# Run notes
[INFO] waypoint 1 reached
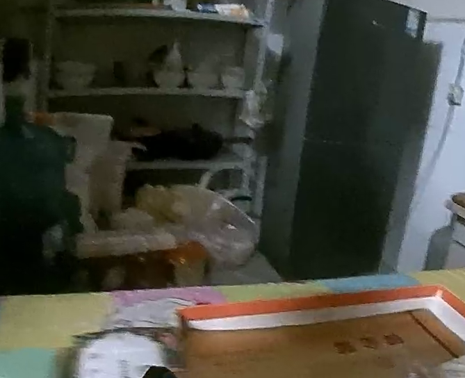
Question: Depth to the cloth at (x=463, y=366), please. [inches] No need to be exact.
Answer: From the viewpoint of this photo, the cloth at (x=463, y=366) is 12 inches away.

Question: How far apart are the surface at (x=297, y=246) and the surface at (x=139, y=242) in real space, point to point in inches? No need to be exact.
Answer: The Euclidean distance from the surface at (x=297, y=246) to the surface at (x=139, y=242) measures 48 inches.

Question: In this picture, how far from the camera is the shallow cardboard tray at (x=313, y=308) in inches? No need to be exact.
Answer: The range from the camera to the shallow cardboard tray at (x=313, y=308) is 16 inches.

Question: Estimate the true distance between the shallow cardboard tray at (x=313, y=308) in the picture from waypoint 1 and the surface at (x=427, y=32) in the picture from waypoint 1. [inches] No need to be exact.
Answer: Measured in 3D, the distance from the shallow cardboard tray at (x=313, y=308) in the picture from waypoint 1 to the surface at (x=427, y=32) in the picture from waypoint 1 is 86 inches.

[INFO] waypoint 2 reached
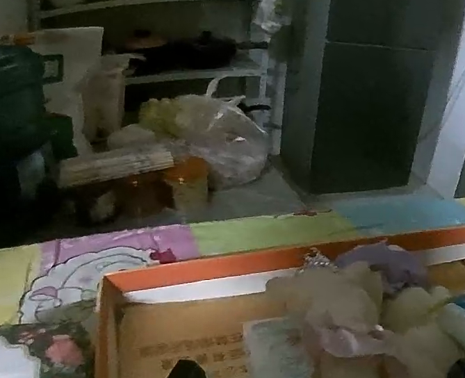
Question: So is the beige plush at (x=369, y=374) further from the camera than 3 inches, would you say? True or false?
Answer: true

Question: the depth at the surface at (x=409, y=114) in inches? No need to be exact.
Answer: In camera coordinates, the surface at (x=409, y=114) has a depth of 76 inches.

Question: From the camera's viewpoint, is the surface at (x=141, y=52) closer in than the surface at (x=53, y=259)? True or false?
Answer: false

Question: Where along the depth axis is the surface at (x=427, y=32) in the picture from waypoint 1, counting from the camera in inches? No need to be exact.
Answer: In camera coordinates, the surface at (x=427, y=32) in the picture from waypoint 1 has a depth of 82 inches.

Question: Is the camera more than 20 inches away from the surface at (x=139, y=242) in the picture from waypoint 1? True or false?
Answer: true

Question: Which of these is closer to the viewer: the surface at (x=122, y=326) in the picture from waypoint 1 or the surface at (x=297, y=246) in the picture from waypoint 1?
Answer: Looking at the surface at (x=122, y=326) in the picture from waypoint 1 and the surface at (x=297, y=246) in the picture from waypoint 1, the camera sits closer to the surface at (x=122, y=326) in the picture from waypoint 1.

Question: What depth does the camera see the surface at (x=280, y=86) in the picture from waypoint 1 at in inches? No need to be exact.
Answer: The z-distance from the camera to the surface at (x=280, y=86) in the picture from waypoint 1 is 86 inches.

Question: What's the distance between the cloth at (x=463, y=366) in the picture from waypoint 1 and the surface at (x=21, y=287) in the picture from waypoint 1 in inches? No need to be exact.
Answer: A string stretched from the cloth at (x=463, y=366) in the picture from waypoint 1 to the surface at (x=21, y=287) in the picture from waypoint 1 would measure 37 inches.

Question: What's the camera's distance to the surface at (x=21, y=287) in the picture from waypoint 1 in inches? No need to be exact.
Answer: The distance between the lens and the surface at (x=21, y=287) in the picture from waypoint 1 is 36 inches.

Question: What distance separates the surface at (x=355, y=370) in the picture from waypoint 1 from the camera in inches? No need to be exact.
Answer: The depth of the surface at (x=355, y=370) in the picture from waypoint 1 is 13 inches.

